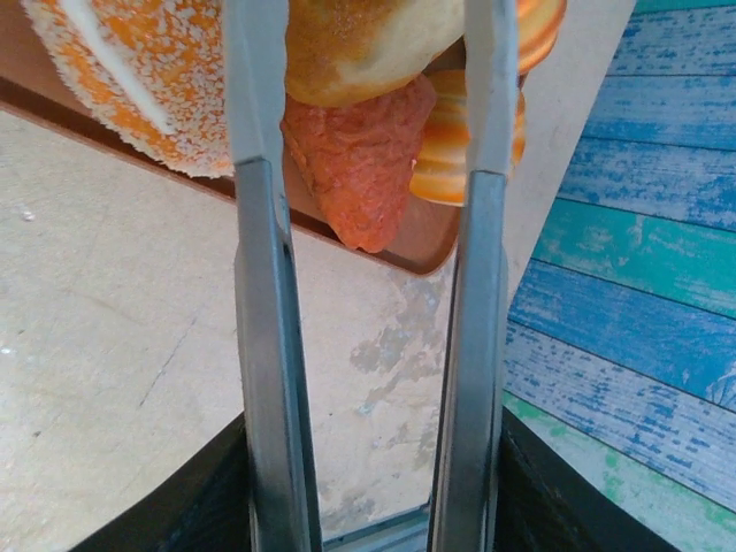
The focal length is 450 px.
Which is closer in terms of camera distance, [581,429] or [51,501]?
[51,501]

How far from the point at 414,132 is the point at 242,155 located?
0.17 meters

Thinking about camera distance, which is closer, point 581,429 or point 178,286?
point 178,286

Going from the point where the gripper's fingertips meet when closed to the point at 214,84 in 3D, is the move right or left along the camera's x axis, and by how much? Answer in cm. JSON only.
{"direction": "left", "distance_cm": 5.3}

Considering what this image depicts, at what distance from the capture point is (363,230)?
9.77 inches

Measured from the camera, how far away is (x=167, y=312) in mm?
220

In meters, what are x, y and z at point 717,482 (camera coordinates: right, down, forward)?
(0.312, 0.187, 0.399)

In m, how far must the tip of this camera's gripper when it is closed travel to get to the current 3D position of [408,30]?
0.13

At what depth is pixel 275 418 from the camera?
0.246 feet

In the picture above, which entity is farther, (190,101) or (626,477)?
(626,477)

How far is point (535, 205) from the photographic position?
46.0 cm

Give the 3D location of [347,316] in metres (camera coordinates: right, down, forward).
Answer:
(-0.014, 0.030, 0.314)

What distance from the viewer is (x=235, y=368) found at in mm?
260

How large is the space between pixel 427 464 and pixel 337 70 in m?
0.43

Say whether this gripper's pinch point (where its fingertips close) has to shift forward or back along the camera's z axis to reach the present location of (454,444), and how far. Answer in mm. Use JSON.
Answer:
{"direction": "back", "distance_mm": 18}

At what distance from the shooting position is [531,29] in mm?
276

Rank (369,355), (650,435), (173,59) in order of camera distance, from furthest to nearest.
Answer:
(650,435)
(369,355)
(173,59)

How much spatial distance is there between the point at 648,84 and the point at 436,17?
481 millimetres

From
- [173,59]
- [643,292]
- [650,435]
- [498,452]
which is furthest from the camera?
[643,292]

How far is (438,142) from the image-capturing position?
0.883 feet

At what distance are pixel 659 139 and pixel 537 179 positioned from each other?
169 mm

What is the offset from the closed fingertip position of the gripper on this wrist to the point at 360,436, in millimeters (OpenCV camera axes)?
(-8, 102, 277)

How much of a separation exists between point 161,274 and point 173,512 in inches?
6.86

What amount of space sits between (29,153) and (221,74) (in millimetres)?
80

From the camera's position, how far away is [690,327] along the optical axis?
17.18 inches

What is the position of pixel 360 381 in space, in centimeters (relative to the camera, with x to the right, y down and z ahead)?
(-0.6, 8.3, 34.8)

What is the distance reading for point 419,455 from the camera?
1.502ft
